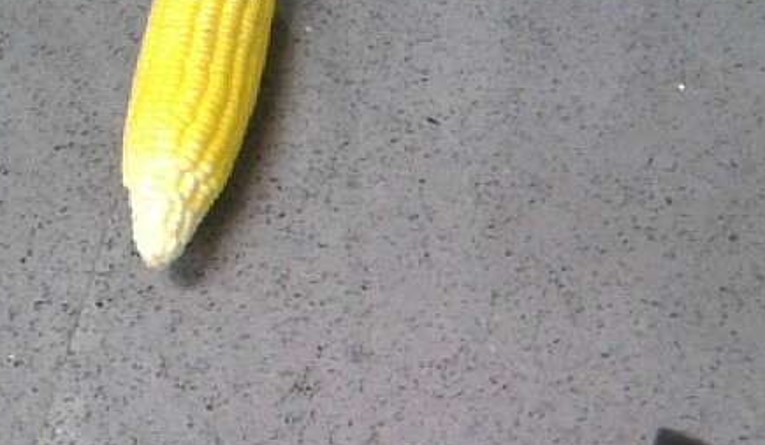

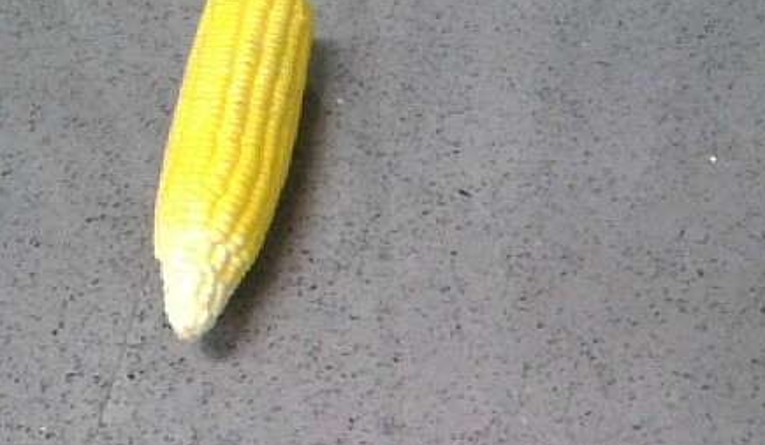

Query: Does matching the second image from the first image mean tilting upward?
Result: Yes
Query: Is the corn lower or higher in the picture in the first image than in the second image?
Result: Higher
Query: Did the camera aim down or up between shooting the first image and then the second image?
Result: Up
